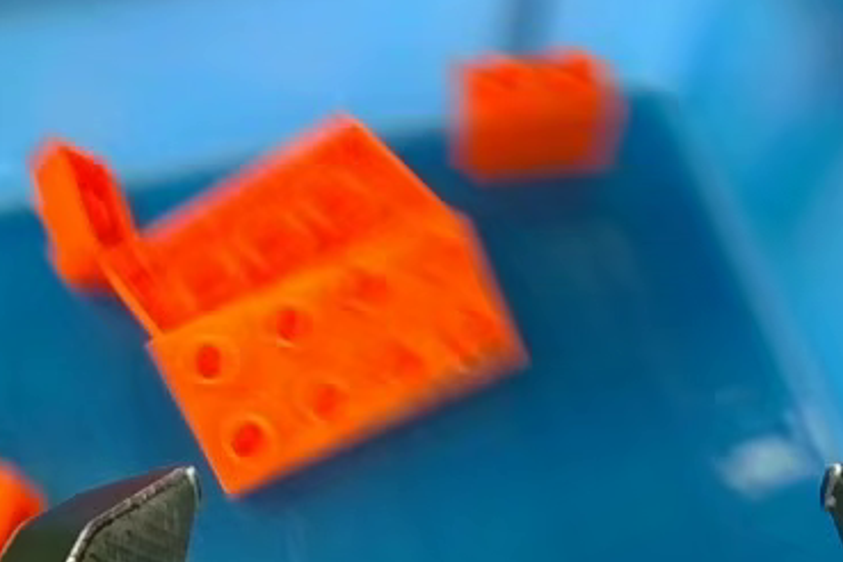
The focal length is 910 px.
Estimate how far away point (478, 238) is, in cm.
17.9
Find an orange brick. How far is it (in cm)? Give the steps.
Pixel: (327, 357)
Edges: (189, 421), (490, 278)
Span in the image = √((490 - 189)² + (421 - 278)²) = 333 px
Physical span ≈ 6.0 cm
Distance from the camera = focal length × physical span / span in the image = 910 × 6.0 / 333 = 16.4 cm
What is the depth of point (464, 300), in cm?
16.3
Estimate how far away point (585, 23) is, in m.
0.183
